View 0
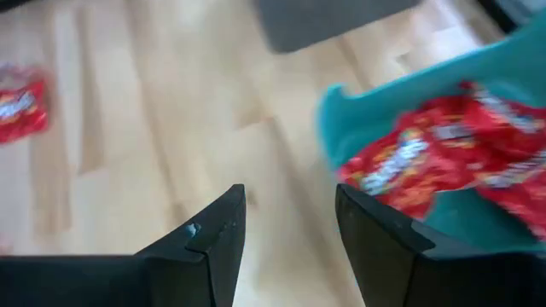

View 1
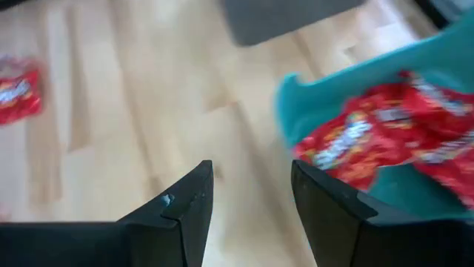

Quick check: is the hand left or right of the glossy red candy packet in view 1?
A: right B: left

A

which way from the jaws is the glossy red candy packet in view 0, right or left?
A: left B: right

A

